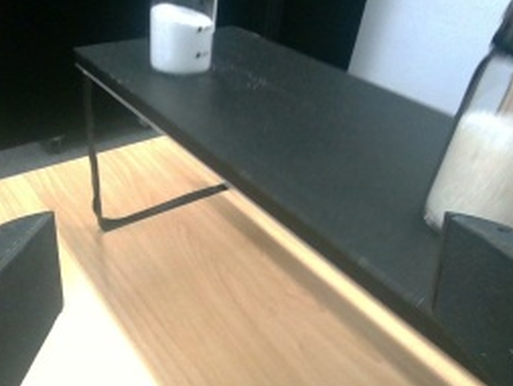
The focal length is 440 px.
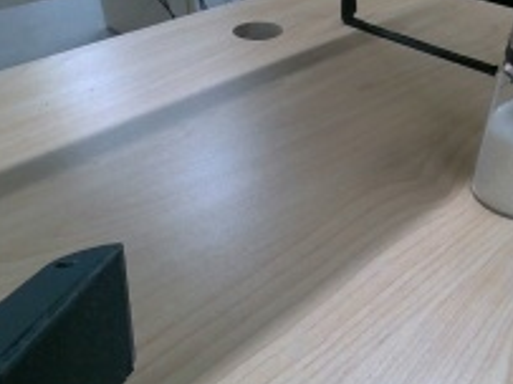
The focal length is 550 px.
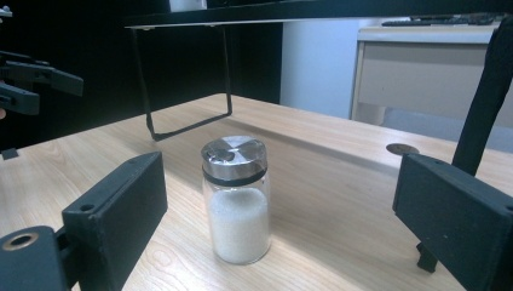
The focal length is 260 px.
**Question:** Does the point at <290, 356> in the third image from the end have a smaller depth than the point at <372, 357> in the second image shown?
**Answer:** no

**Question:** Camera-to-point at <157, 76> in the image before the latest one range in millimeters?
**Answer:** 503 millimetres

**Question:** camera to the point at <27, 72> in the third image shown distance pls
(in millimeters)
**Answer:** 406 millimetres

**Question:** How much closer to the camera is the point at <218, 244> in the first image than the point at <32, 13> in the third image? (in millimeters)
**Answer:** 319 millimetres

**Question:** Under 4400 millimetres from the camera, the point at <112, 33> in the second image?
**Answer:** yes

